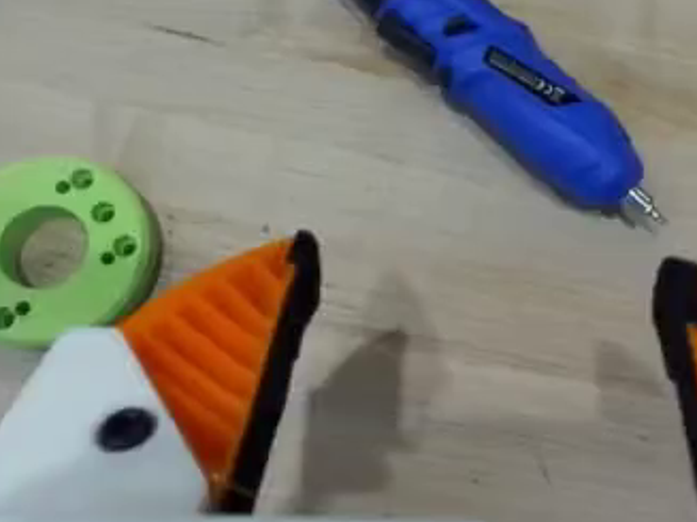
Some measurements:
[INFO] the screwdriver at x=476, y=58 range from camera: 365 mm
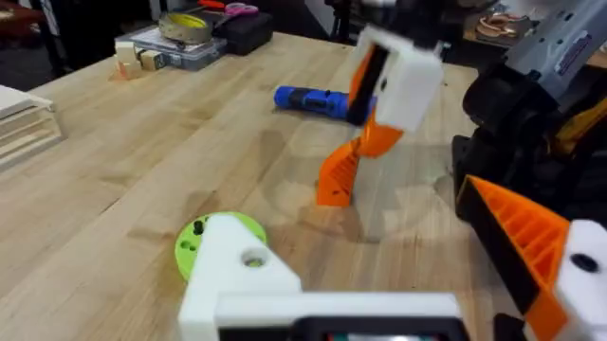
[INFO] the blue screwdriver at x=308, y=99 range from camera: 573 mm
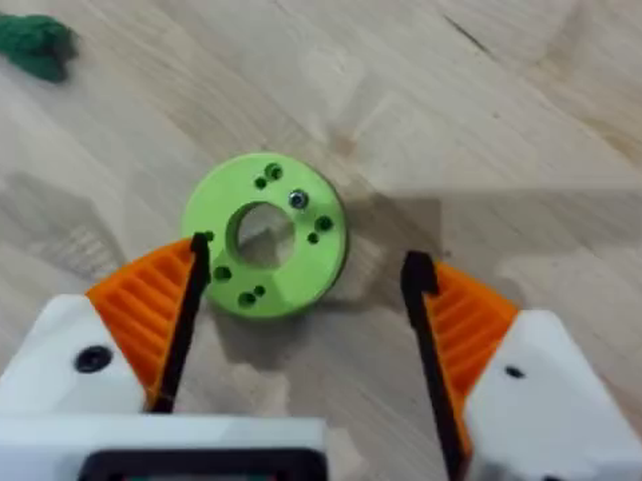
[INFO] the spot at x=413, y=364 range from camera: 269 mm
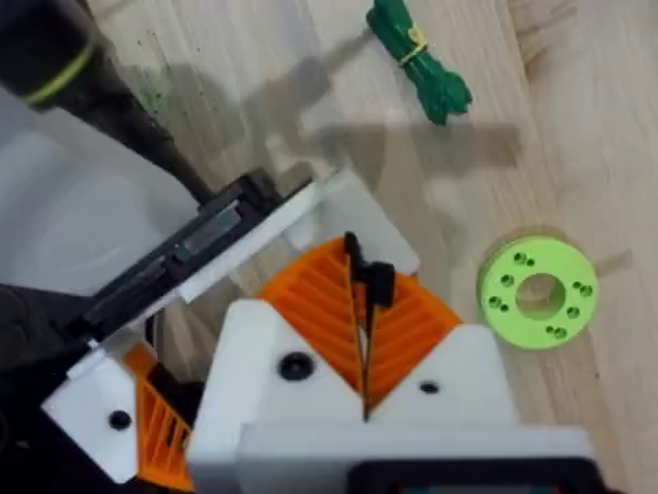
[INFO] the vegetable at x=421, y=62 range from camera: 340 mm
